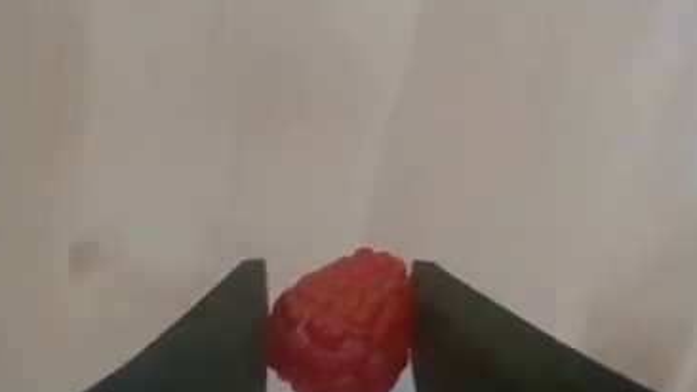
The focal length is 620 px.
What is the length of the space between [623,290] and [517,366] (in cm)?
18.4

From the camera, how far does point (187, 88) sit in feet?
0.59

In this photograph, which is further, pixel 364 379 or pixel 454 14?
pixel 454 14

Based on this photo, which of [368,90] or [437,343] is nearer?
[437,343]

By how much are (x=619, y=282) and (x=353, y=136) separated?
0.12m

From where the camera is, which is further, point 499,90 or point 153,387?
point 499,90

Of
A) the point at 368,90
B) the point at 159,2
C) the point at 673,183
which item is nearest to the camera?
the point at 159,2

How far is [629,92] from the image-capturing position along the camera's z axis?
21.3 centimetres

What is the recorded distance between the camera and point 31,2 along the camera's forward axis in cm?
16.5

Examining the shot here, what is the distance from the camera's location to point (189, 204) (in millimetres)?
192

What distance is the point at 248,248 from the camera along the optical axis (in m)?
0.20

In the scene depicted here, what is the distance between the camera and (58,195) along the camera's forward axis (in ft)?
0.60

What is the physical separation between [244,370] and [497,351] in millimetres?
34

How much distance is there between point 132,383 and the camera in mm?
64

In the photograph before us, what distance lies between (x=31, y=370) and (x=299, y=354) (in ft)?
0.48

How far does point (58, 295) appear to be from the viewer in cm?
19.1

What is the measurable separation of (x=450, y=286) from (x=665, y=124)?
0.513 ft

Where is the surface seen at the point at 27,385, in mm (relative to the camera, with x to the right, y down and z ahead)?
(-109, 64, 197)

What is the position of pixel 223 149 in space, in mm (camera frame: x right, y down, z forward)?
(-39, -15, 189)

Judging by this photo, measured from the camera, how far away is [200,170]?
0.621ft

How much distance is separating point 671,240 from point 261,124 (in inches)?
6.07

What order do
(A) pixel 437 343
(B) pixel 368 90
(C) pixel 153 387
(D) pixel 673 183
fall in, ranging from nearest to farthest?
(C) pixel 153 387, (A) pixel 437 343, (B) pixel 368 90, (D) pixel 673 183

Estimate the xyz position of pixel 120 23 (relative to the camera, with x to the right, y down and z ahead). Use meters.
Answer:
(-0.066, -0.050, 0.172)
